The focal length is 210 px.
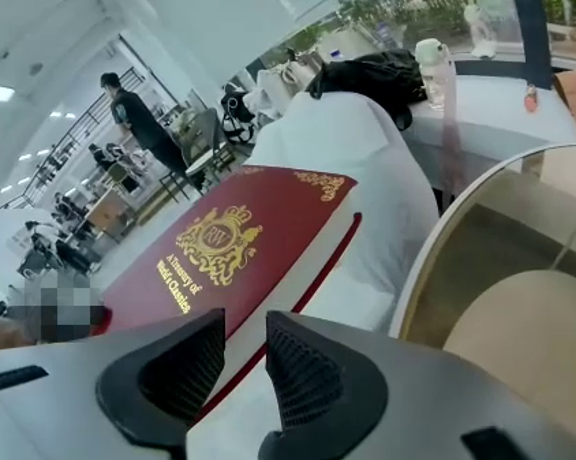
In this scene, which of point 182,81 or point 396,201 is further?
point 182,81

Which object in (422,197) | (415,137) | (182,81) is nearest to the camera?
(422,197)

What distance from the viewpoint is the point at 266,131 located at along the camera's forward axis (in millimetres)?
789

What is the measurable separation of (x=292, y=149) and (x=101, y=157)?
14.285ft

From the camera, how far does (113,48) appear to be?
2.108 metres

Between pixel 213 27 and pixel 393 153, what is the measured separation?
1706mm

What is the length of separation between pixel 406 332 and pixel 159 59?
3565 millimetres

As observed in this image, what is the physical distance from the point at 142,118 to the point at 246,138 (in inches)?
40.51

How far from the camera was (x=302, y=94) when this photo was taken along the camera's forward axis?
577 millimetres

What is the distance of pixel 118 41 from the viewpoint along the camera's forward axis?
6.809 feet

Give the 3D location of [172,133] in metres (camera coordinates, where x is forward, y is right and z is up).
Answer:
(2.057, -1.366, 1.172)

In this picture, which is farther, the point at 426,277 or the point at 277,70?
the point at 277,70

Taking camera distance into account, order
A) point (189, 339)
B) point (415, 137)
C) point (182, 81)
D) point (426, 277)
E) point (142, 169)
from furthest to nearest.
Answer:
point (142, 169) → point (182, 81) → point (415, 137) → point (426, 277) → point (189, 339)

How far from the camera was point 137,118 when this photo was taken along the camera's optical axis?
139.6 cm

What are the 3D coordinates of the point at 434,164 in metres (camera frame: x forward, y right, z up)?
(0.590, 0.473, 0.193)

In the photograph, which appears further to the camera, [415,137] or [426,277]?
[415,137]

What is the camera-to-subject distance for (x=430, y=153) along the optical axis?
57.2cm

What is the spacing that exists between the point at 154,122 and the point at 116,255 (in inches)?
88.91

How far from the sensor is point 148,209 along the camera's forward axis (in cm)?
279.7

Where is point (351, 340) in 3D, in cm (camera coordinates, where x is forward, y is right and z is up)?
(8.1, 2.7, -4.5)

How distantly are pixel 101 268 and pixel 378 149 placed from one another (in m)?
4.016

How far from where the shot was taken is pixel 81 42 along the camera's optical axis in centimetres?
138.5

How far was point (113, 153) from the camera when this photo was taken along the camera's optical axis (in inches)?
117.13
